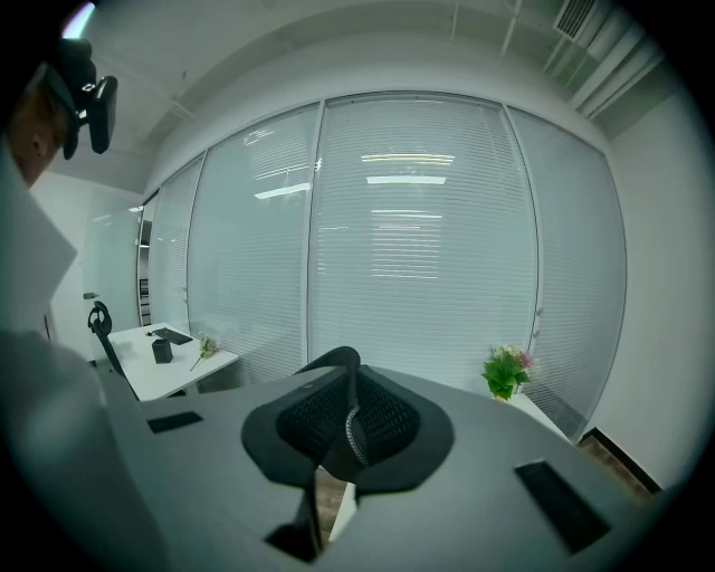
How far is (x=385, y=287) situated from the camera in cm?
74.0

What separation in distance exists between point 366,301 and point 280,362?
0.62 meters

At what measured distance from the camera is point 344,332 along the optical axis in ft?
2.57

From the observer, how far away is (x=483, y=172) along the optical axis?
628mm

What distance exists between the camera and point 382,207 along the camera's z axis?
73.2 cm

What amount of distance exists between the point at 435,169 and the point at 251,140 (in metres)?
1.28

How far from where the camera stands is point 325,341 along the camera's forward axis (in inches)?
31.73

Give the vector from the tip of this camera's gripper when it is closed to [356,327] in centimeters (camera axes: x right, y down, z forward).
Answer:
(0.4, 15.6, 66.5)

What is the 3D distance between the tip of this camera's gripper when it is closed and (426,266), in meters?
0.68

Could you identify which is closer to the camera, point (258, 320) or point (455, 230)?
point (455, 230)

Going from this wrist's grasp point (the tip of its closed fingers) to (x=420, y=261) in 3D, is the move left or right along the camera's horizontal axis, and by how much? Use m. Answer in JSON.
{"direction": "right", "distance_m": 0.282}

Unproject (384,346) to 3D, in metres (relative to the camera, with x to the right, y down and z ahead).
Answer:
(0.126, 0.295, 0.748)

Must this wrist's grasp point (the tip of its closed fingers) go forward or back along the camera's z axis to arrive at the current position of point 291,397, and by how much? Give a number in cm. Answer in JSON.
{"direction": "back", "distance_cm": 4.8}

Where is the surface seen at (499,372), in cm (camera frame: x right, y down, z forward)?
(52.0, 32.7, 46.5)

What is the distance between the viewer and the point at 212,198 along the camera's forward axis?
979mm

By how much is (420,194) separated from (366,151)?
1.199ft

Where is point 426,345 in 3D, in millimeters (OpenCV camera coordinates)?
(312, 284, 710)

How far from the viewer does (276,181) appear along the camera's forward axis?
2.762ft

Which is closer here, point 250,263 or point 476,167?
point 476,167

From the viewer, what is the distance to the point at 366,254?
0.75 m

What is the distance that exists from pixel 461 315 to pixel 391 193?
0.64 metres

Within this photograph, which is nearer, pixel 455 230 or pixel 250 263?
pixel 455 230

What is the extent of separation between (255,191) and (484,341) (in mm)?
1498

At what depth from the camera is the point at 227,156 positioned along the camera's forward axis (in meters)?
0.95

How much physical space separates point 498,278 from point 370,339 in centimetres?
65.6
